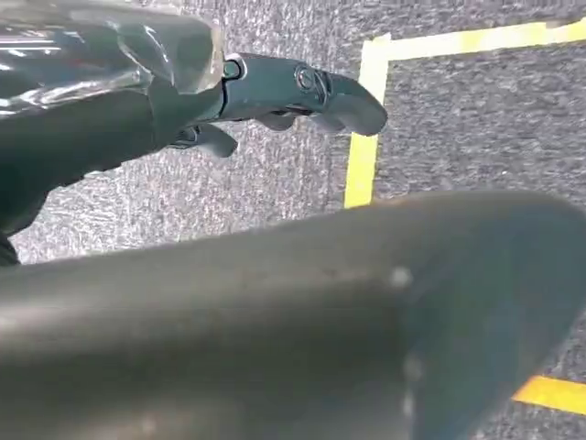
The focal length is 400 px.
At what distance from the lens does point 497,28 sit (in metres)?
0.457

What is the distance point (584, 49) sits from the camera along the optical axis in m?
0.428

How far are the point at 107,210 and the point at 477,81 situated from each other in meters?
0.570

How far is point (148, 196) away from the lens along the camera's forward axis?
619 millimetres

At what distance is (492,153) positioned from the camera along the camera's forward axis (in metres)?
0.457

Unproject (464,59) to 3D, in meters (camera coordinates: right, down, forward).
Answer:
(0.201, -0.188, 0.468)

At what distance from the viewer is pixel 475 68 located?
46.4cm

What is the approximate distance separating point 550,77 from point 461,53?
98 millimetres

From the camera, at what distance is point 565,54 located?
434 mm

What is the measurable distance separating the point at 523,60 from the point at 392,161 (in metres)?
0.178

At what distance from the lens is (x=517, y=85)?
44.9cm

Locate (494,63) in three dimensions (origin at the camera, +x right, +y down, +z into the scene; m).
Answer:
(0.230, -0.179, 0.457)

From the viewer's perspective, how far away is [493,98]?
18.02 inches

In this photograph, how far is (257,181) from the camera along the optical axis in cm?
55.6

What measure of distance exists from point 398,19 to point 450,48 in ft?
0.241

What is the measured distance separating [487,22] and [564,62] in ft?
0.309

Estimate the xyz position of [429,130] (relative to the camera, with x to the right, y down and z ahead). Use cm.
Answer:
(16.4, -10.7, 48.0)

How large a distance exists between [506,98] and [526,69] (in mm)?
37
